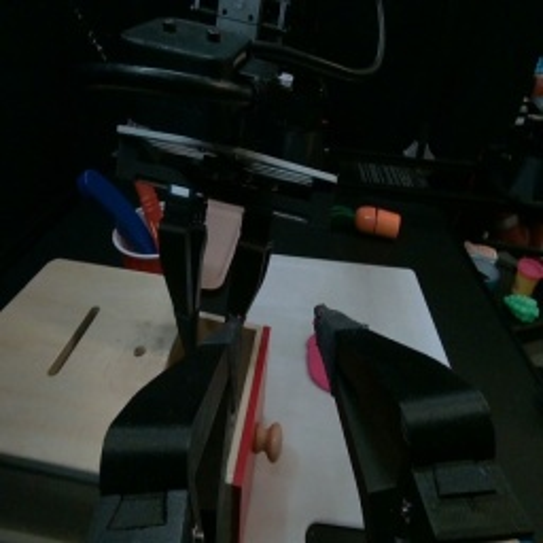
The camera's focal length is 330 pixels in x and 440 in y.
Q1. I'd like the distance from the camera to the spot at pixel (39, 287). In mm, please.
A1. About 278 mm.

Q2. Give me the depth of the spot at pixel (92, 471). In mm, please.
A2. About 181 mm.

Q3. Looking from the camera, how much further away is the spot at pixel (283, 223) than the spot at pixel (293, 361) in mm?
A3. About 226 mm.

